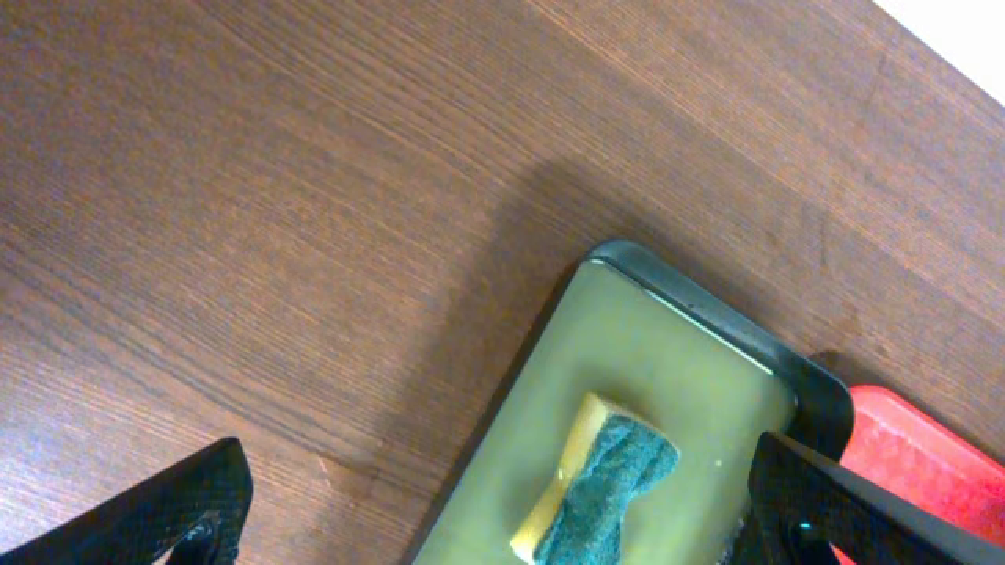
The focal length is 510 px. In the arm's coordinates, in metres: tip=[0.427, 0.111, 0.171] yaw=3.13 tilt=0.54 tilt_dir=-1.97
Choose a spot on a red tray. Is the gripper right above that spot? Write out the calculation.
Red tray: at (905, 452)
Where the gripper would land: (425, 360)
Error right in the image ≈ 0.321 m
Error up in the image ≈ -0.069 m
Image right, in the arm's axes = (cos(yaw), sin(yaw)) = (cos(3.13), sin(3.13)) = (-1.000, 0.012)
Image up, in the arm's axes = (-sin(yaw), cos(yaw)) = (-0.012, -1.000)
Move = error right · image right + error up · image up = 0.321 · (-1.000, 0.012) + (-0.069) · (-0.012, -1.000) = (-0.320, 0.073) m
New position = tip + move = (0.427, 0.111) + (-0.320, 0.073) = (0.107, 0.184) m
Length of the move = √((-0.320)² + 0.073²) = 0.328 m
Lined up (within 0.02 m)? 0.328 ≥ 0.02, so no
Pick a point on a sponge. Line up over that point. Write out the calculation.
Sponge: at (619, 455)
Where the gripper would land: (425, 360)
Error right in the image ≈ 0.100 m
Error up in the image ≈ -0.050 m
Image right, in the arm's axes = (cos(yaw), sin(yaw)) = (cos(3.13), sin(3.13)) = (-1.000, 0.012)
Image up, in the arm's axes = (-sin(yaw), cos(yaw)) = (-0.012, -1.000)
Move = error right · image right + error up · image up = 0.100 · (-1.000, 0.012) + (-0.050) · (-0.012, -1.000) = (-0.099, 0.051) m
New position = tip + move = (0.427, 0.111) + (-0.099, 0.051) = (0.328, 0.162) m
Length of the move = √((-0.099)² + 0.051²) = 0.111 m
Lined up to begin with (within 0.02 m)? 0.111 ≥ 0.02, so no
